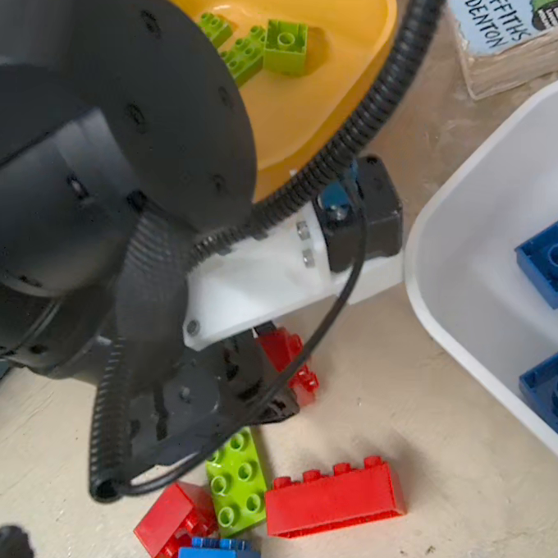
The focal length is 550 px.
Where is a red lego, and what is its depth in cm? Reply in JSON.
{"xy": [350, 497], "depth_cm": 26.9}
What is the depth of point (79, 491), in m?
0.349
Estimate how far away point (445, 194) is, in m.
0.280
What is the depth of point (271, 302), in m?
0.210
